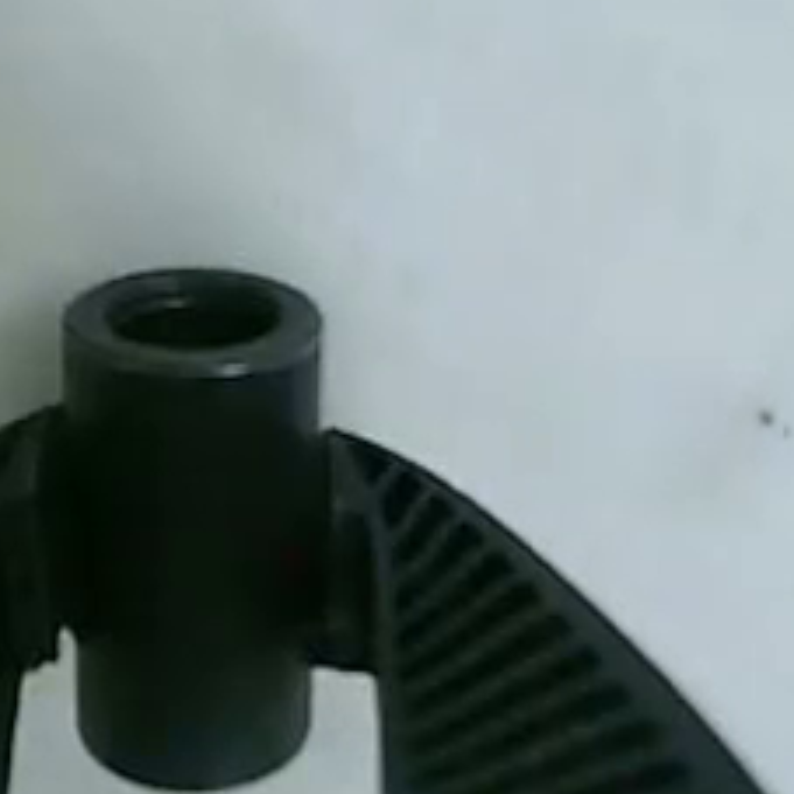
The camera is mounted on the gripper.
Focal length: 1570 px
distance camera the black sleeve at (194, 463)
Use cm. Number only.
11.5

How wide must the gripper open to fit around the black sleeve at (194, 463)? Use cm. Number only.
2.5

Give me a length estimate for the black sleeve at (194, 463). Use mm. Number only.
41

